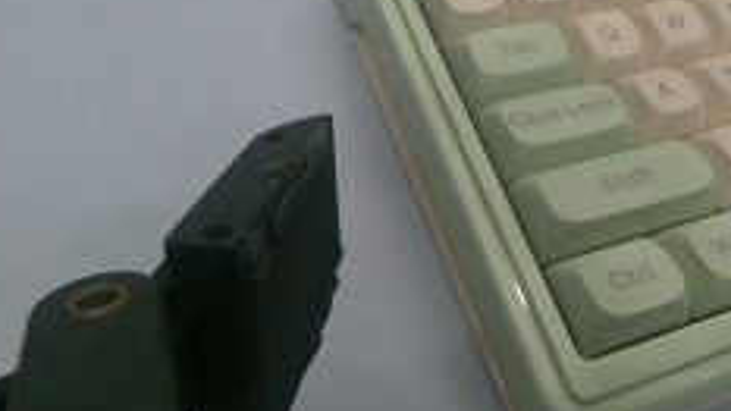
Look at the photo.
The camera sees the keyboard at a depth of 161 mm.
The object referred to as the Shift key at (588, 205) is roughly 41 mm long.
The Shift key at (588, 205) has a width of 16 mm.
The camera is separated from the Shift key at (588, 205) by 129 mm.
